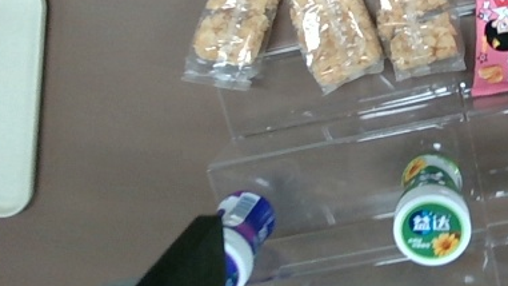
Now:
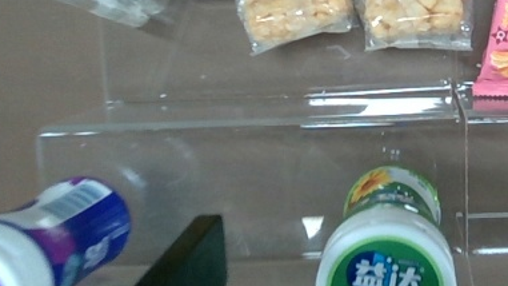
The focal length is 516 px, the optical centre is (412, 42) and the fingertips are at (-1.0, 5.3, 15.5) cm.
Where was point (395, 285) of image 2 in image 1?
[436, 226]
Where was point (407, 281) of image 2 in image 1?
[442, 223]
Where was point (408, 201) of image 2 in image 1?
[438, 177]
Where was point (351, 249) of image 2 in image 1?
[410, 210]
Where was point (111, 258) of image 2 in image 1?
[269, 235]
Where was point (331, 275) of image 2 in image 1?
[401, 226]
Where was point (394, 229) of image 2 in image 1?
[431, 197]
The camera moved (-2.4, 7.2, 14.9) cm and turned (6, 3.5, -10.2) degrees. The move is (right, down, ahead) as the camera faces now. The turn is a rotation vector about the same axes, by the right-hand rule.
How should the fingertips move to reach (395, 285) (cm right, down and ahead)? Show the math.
Match in image 1: (436, 226)
Lens distortion: small
Corrected for the turn = (436, 226) rotated by (-6, -3.5, 10.2) degrees = (366, 288)
Parallax in x = 366 - 395 = -29 px
Pixels from centre = 366 - 412 = -46 px
Depth = (focal length × move right - pixels from centre × move ahead) / parallax = (516 × (-2.4) - (-46) × 14.9) / (-29) = (-1238.4 - (-685.4)) / (-29) = -553 / (-29) = 19.1 cm
Right of the camera = (x - centre x) × depth / focal length = (395 - 412) × 19.1 / 516 = -0.6 cm
Down from the camera = (y - centre y) × depth / focal length = (285 - 42) × 19.1 / 516 = 9.0 cm
From the fingertips = (right, down, depth) - fingertips = (-0.6, 9.0, 19.1) - (-1.0, 5.3, 15.5) = (0.4, 3.7, 3.6) cm
Between the fingers? no
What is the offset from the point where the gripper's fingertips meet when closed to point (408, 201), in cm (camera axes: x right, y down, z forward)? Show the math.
Match in image 1: (438, 177)
Lens distortion: small
Corrected for the turn = (438, 177) rotated by (-6, -3.5, 10.2) degrees = (377, 236)
Parallax in y = 236 - 201 = 35 px
Pixels from centre = 236 - 42 = 194 px
Depth = (focal length × move down - pixels from centre × move ahead) / parallax = (516 × 7.2 - 194 × 14.9) / 35 = (3715.2 - 2890.6) / 35 = 824.6 / 35 = 23.6 cm
Right of the camera = (x - centre x) × depth / focal length = (408 - 412) × 23.6 / 516 = -0.2 cm
Down from the camera = (y - centre y) × depth / focal length = (201 - 42) × 23.6 / 516 = 7.3 cm
From the fingertips = (right, down, depth) - fingertips = (-0.2, 7.3, 23.6) - (-1.0, 5.3, 15.5) = (0.8, 2.0, 8.1) cm
Between the fingers? no
